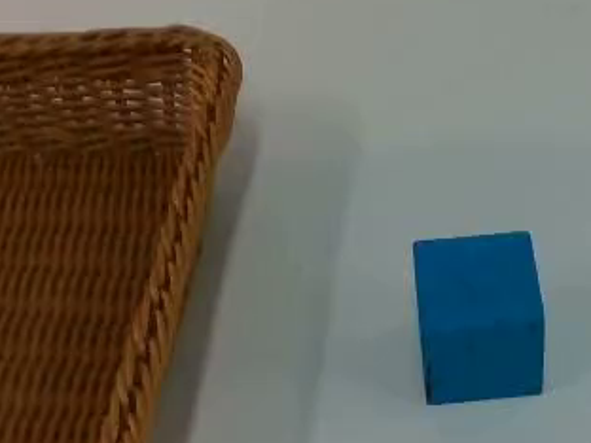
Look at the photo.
- Hey, how would you shift the blue square block seen at <478, 283> so it ends up where the woven wicker basket seen at <36, 169> is? Use the camera's left/right, up/down and forward/back. (in cm) Count left and down and forward as positive. Format: JSON
- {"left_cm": 21.3, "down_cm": -6.0, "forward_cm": 10.8}
- Can you confirm whether the blue square block seen at <478, 283> is narrower than 2.4 centimeters? Format: JSON
- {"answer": false}
